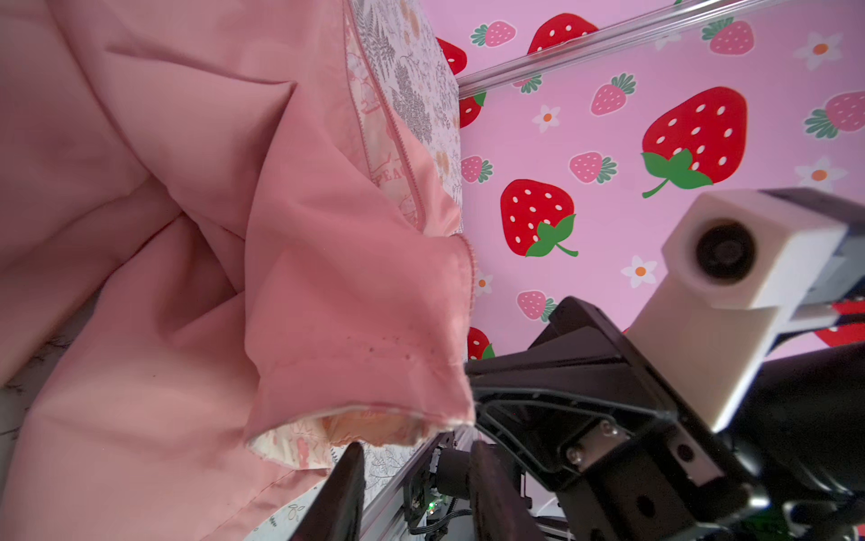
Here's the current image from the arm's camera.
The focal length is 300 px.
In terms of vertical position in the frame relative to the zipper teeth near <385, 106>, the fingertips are further down.
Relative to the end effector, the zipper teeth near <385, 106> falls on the left.
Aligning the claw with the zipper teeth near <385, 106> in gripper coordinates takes 3.1 cm left and 10.1 cm up.
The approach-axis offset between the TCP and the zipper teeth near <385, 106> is 28.8 cm.
